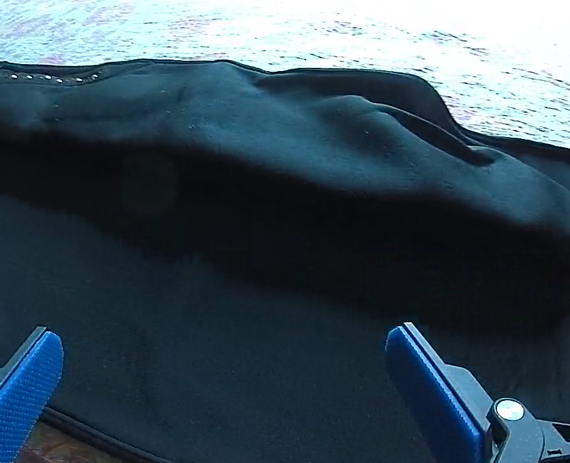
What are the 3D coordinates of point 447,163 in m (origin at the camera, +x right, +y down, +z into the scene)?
(0.099, -0.040, 0.223)

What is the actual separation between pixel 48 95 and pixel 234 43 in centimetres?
19.5

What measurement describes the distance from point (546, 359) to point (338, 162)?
6.49 inches

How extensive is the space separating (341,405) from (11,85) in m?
0.338

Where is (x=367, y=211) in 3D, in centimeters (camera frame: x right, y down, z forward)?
(4.5, -1.0, 21.0)

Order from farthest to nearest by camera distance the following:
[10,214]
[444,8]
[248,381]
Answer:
[444,8], [10,214], [248,381]

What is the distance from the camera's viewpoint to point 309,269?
20.4 centimetres

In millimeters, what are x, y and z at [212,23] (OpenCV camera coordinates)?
(-76, -238, 401)

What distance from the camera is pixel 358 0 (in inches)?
17.93

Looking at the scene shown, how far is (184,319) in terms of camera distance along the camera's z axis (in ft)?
0.602

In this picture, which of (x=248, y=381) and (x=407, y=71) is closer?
(x=248, y=381)

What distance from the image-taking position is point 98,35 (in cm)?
38.9

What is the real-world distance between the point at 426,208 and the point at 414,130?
6.2 cm

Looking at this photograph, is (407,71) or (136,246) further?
(407,71)

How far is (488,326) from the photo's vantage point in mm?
186

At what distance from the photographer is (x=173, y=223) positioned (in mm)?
217

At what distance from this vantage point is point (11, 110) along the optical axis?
0.239 meters

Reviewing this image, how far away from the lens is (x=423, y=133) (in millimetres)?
238

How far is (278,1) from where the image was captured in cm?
44.2

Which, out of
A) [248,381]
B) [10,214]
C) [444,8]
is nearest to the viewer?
[248,381]

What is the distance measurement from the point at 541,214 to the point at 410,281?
0.098 metres

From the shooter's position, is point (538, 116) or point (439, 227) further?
point (538, 116)

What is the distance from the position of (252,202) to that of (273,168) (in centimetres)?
2.3
